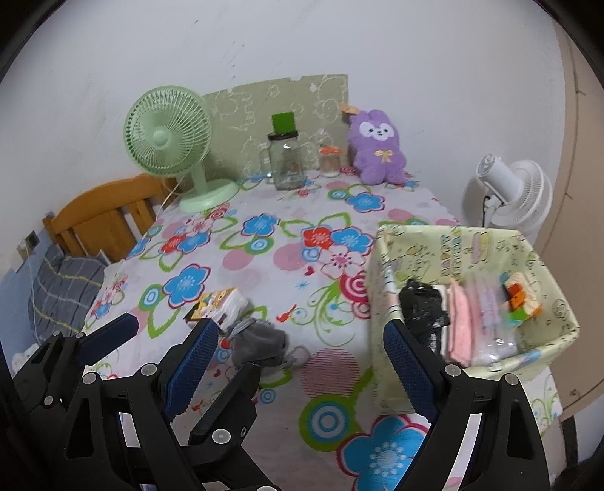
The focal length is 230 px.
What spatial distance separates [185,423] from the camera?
172mm

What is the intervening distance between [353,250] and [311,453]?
11.00 inches

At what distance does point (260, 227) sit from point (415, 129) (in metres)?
0.55

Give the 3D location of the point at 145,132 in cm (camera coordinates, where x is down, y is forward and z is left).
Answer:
(-26.4, 35.3, 32.3)

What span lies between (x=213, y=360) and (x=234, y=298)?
7.8 cm

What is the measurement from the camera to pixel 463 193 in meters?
0.68

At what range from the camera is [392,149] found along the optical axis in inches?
19.47

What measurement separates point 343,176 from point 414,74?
40.0cm

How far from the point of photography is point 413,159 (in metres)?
0.62

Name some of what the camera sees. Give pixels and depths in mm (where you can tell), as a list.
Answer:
- purple plush [377,147]: 494 mm
- small colourful packet [219,302]: 240 mm
- block toy [517,298]
- grey drawstring pouch [261,340]: 211 mm
- pale green basket [453,230]: 203 mm
- green fan [170,132]: 365 mm

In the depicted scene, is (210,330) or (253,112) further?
(253,112)

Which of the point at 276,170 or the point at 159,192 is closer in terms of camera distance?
the point at 276,170

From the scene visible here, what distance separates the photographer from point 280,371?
218mm

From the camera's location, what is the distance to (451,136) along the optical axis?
555 millimetres

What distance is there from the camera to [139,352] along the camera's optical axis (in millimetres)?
240

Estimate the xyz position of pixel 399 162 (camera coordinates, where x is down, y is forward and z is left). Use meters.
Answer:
(-0.236, 0.503, -0.246)

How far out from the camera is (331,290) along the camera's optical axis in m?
0.29

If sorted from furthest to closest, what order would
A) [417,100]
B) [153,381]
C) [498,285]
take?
[417,100]
[498,285]
[153,381]
